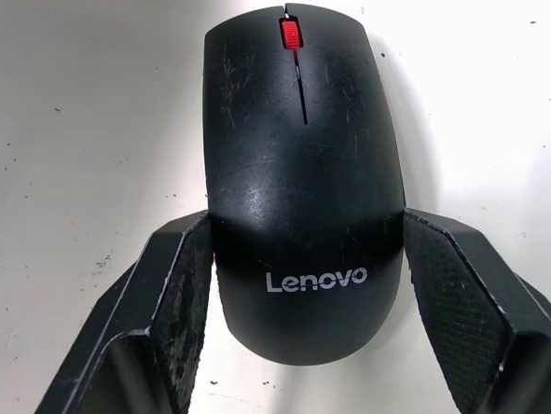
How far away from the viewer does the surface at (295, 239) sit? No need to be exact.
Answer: That's 9 centimeters.
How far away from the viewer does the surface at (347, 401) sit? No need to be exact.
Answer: That's 11 centimeters.
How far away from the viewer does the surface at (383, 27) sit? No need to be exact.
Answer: That's 14 centimeters.
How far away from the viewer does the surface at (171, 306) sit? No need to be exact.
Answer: That's 7 centimeters.
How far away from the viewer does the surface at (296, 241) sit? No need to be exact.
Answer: That's 9 centimeters.
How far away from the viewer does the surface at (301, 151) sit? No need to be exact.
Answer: That's 10 centimeters.
